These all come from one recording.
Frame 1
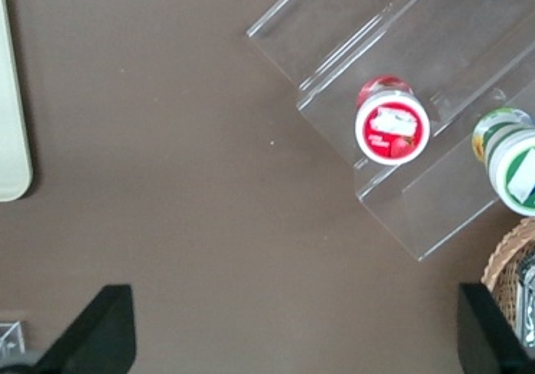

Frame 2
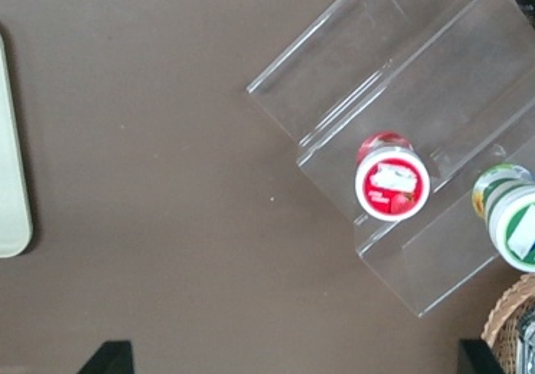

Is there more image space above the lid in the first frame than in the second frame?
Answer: no
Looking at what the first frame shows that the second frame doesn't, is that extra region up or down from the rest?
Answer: down
